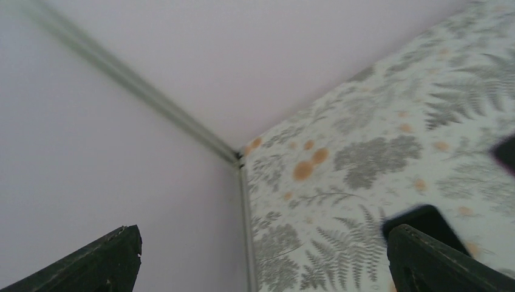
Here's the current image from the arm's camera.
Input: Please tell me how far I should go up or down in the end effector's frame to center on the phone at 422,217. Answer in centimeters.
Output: 14 down
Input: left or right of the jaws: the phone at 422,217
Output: right
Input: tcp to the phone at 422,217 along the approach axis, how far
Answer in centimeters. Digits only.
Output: 18
